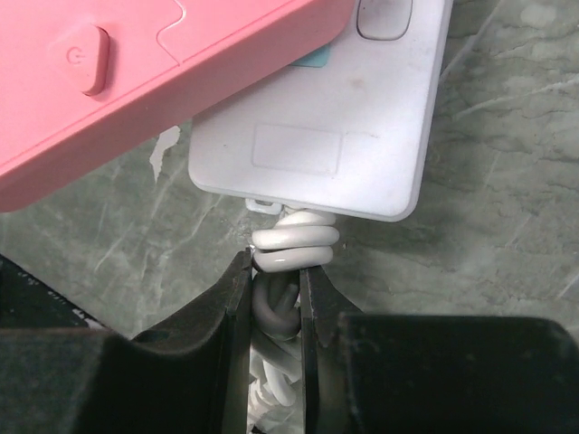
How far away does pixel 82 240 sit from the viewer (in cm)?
25.1

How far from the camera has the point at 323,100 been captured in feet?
0.387

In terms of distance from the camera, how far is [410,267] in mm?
153

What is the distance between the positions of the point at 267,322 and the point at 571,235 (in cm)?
10.4

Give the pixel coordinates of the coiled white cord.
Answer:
[292,245]

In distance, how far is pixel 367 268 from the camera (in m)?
0.162

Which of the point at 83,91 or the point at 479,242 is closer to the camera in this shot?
the point at 83,91

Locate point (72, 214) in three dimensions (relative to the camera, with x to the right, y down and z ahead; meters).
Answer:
(-0.138, -0.001, 0.253)

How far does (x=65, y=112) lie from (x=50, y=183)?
0.092 ft

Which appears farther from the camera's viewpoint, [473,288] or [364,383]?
[473,288]

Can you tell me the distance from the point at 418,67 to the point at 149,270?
178mm

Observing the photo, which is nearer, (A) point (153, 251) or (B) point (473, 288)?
(B) point (473, 288)

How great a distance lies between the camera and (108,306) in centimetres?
24.6

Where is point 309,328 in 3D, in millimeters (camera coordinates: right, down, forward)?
(4, 23, 82)

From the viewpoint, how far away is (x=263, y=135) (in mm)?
125

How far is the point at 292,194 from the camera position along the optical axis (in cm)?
12.6

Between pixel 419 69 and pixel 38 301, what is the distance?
11.59 inches

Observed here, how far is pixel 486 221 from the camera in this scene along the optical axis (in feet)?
0.454
